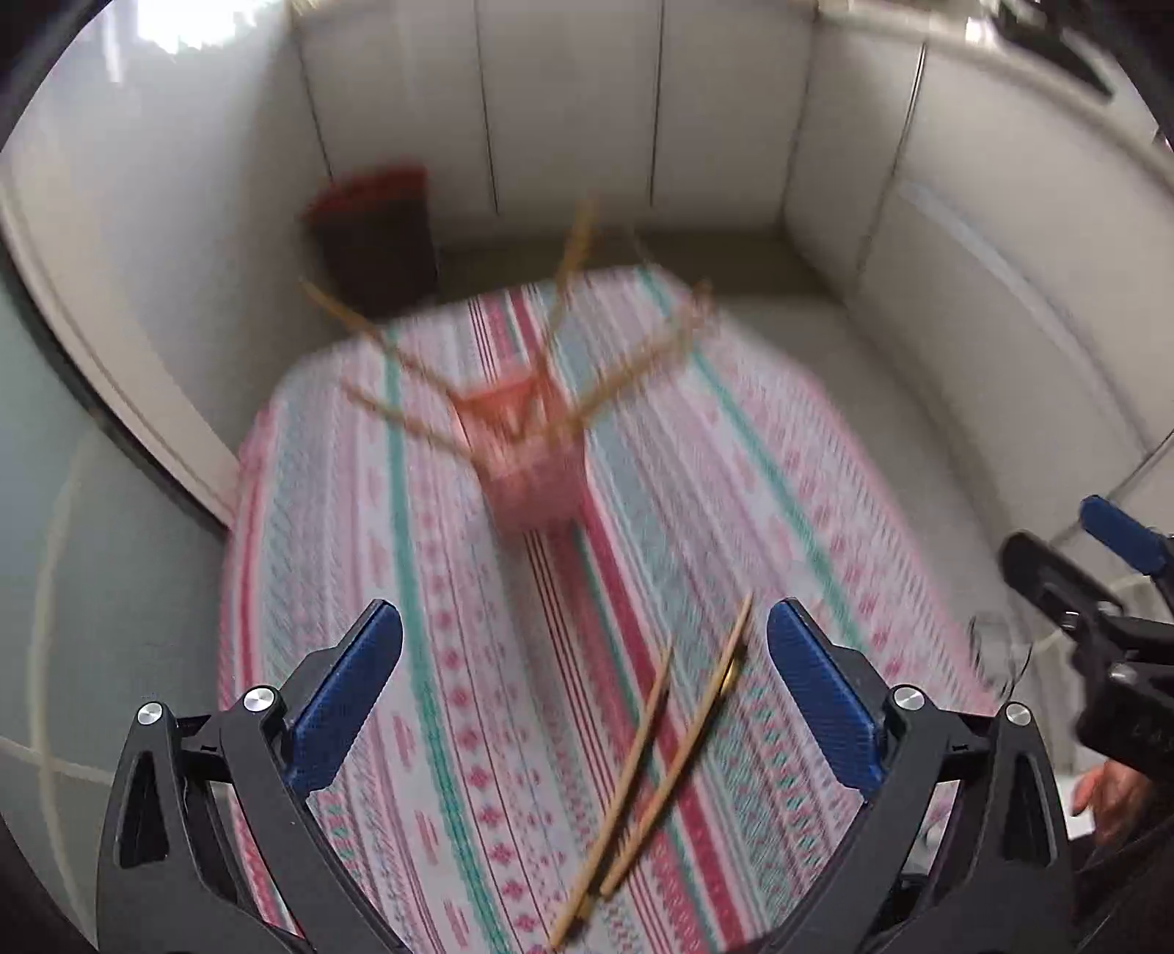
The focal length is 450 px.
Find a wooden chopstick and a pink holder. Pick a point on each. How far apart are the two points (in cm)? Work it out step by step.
Wooden chopstick: pixel (723, 677), depth ≈ 27.6 cm
Pink holder: pixel (536, 478), depth ≈ 27.5 cm
Offset in the image plane ≈ 18.3 cm
Depth offset = 27.6 - 27.5 = 0.1 cm
Straight-line distance = √(offset in the image plane² + depth offset²) = √(18.3² + 0.1²) = 18.3 cm
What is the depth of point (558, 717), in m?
0.266
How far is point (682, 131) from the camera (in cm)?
84.9
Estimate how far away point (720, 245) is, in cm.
106.3
